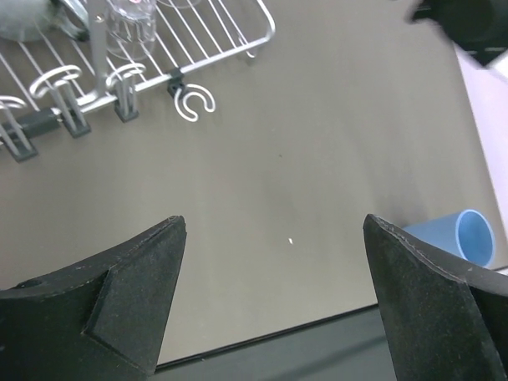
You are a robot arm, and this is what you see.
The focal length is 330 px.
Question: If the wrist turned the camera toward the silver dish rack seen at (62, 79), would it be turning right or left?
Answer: left

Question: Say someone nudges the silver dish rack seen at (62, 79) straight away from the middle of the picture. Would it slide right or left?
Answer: left

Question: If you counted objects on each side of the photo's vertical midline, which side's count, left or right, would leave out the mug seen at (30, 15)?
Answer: right

